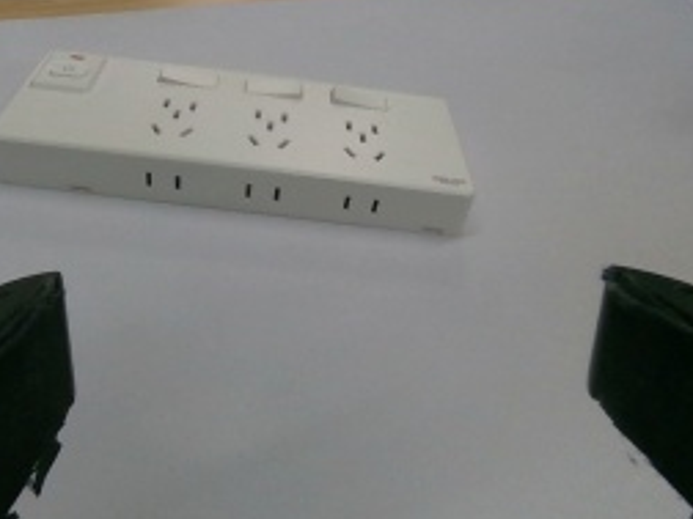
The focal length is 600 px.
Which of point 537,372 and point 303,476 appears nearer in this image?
point 303,476

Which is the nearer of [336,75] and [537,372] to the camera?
[537,372]

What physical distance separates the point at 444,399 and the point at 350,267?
6.9 cm

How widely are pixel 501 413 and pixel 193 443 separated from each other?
0.353 feet

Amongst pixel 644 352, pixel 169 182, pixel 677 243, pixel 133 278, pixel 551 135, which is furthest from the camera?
pixel 551 135

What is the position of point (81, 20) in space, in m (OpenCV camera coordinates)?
(-0.178, -0.161, 0.381)

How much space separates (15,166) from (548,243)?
0.247 m

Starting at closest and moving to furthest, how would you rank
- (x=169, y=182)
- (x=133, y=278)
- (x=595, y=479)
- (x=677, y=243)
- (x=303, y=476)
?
(x=303, y=476) → (x=595, y=479) → (x=133, y=278) → (x=169, y=182) → (x=677, y=243)

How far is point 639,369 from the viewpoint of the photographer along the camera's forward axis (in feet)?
0.293

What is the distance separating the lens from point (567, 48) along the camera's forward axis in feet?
1.589

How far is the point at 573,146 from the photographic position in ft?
1.215

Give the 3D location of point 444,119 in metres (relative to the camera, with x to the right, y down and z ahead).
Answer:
(0.049, -0.072, 0.316)

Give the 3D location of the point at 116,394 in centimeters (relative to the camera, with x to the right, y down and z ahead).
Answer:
(-7.6, 4.5, 19.0)

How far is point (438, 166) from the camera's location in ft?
0.924

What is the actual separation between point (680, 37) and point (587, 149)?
25.8cm

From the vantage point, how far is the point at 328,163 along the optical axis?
0.266 m

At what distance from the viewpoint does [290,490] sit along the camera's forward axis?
0.590 ft

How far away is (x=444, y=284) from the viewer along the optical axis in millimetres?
261

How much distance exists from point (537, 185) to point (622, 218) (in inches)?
1.73

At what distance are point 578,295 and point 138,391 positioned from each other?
18.8cm

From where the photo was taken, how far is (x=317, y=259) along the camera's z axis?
0.840 feet

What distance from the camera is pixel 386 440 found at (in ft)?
0.656

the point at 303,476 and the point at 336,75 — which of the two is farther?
the point at 336,75
